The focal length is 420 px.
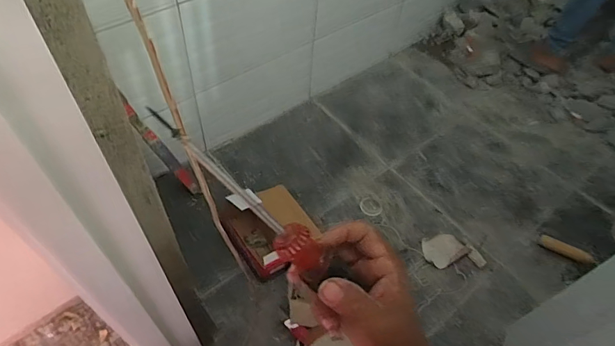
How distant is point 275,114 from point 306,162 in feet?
0.625

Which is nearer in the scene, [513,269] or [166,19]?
[166,19]

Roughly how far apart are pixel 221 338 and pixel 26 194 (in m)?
0.691

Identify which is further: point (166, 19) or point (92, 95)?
point (166, 19)

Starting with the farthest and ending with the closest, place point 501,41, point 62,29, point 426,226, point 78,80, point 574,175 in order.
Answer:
point 501,41, point 574,175, point 426,226, point 78,80, point 62,29

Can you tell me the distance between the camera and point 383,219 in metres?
1.124

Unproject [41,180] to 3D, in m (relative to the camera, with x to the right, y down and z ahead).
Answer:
(-0.179, 0.005, 0.280)

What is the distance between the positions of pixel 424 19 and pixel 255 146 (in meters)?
0.835

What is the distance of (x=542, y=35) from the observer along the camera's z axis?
1599 millimetres

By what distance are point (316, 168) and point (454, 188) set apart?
399mm

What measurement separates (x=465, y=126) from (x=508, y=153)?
175 millimetres

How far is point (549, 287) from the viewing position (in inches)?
40.38

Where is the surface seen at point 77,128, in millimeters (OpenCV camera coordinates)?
(-159, -30, 287)

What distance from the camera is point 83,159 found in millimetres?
307

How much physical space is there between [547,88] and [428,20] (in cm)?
50.5

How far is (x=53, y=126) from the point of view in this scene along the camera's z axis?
27.3 cm

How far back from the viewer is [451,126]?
1.311 metres

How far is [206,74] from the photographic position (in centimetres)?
103.7

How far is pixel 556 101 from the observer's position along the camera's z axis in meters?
1.510

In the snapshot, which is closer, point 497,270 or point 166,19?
point 166,19

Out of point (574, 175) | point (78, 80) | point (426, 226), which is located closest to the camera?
point (78, 80)

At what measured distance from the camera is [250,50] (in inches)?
44.24

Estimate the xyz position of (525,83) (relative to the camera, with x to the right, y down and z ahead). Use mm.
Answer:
(809, -334, 1545)
